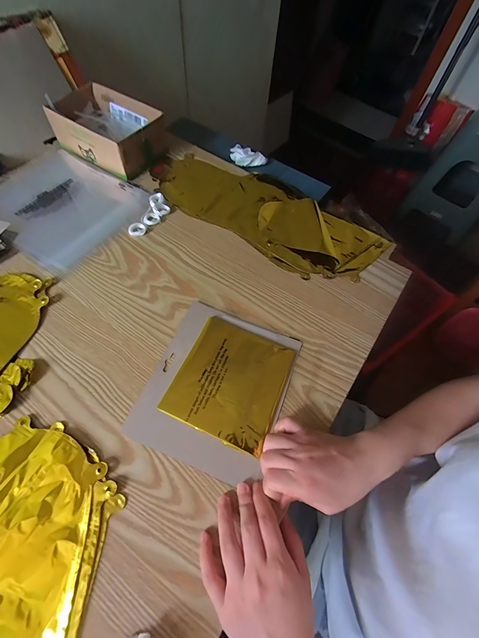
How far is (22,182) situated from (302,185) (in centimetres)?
55.3

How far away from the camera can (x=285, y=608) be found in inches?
9.44

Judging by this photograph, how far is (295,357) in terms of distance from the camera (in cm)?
38.9

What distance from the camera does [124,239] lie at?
0.478m

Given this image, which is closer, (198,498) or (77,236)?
(198,498)

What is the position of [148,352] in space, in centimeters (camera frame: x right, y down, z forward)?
(-12.1, 4.4, 38.2)

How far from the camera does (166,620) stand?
0.847 ft

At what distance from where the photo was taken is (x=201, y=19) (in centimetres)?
79.0

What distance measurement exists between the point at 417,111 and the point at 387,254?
244.7 cm

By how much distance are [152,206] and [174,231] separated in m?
0.067

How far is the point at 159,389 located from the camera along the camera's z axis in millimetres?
357

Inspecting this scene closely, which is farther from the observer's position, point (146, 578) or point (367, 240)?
point (367, 240)

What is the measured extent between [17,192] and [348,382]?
0.642m

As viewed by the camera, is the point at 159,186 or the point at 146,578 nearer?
the point at 146,578

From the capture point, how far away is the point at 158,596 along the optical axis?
0.267 m

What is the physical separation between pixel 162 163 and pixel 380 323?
1.671 feet

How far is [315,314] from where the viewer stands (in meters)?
0.427

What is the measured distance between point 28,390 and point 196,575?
0.909 ft

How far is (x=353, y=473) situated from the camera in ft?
0.926

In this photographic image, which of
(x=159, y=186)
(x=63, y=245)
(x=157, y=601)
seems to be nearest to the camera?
(x=157, y=601)

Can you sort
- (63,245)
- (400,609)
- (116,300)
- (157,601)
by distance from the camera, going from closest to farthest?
(400,609) → (157,601) → (116,300) → (63,245)

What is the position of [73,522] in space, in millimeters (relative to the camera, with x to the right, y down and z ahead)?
(-164, 201, 285)

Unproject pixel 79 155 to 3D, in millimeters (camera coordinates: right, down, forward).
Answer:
(-315, -323, 569)
